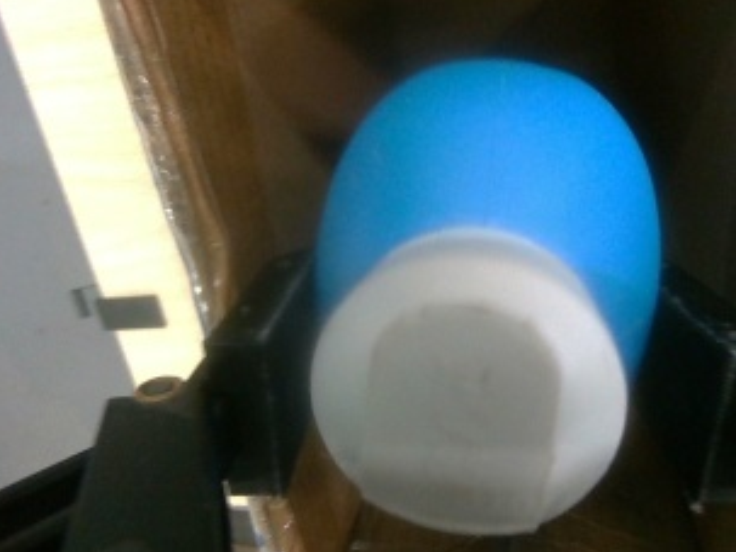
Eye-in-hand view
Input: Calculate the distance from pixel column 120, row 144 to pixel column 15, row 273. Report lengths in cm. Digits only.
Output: 112.0
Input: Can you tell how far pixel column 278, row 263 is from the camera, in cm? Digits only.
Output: 9.2
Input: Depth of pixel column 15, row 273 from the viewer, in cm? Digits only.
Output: 122.0
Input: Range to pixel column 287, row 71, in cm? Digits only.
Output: 12.1
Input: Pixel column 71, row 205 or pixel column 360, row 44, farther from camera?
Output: pixel column 71, row 205
